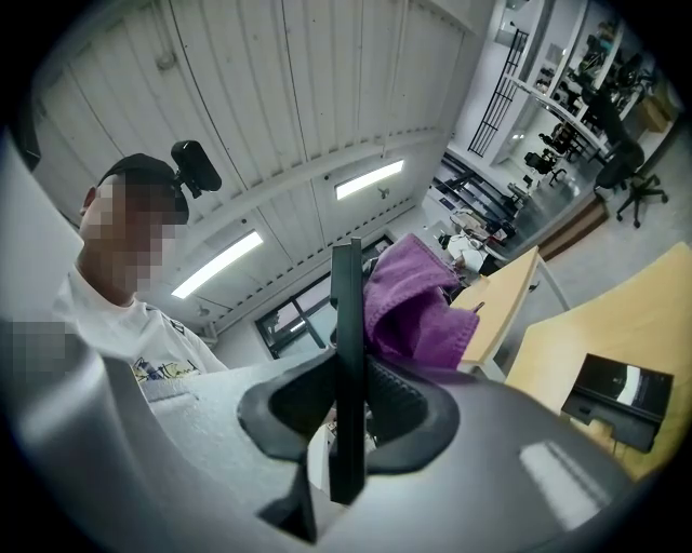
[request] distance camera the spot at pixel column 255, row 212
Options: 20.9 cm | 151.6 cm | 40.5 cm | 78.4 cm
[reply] 151.6 cm
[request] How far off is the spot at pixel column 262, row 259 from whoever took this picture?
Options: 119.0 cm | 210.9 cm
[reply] 210.9 cm
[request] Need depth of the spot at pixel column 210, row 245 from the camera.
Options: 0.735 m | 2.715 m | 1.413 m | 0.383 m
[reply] 1.413 m
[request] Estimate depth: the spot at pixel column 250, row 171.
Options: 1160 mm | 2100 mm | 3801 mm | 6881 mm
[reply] 1160 mm
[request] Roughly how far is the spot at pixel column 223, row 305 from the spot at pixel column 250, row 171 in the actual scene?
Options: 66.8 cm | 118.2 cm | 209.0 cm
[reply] 209.0 cm
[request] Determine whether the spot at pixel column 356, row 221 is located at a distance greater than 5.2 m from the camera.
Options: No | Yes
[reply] No
